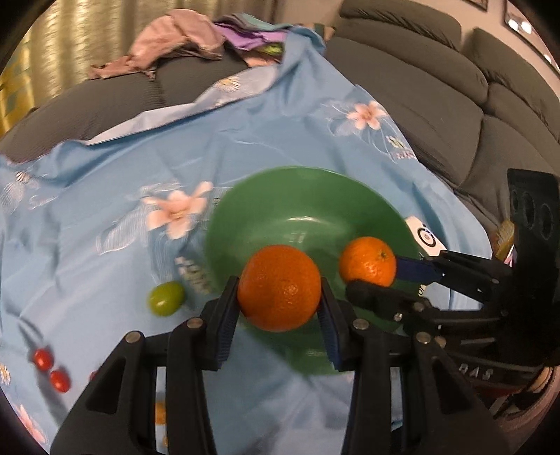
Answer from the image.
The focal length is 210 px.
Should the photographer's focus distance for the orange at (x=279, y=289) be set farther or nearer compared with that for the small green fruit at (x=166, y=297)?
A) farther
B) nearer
B
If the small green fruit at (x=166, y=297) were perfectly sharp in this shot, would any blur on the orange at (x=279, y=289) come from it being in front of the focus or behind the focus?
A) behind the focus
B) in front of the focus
B
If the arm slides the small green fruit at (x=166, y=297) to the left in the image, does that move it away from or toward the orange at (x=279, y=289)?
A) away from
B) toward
A
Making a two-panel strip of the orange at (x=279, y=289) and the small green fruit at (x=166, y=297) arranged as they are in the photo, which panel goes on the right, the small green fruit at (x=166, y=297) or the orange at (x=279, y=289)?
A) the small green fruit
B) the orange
B
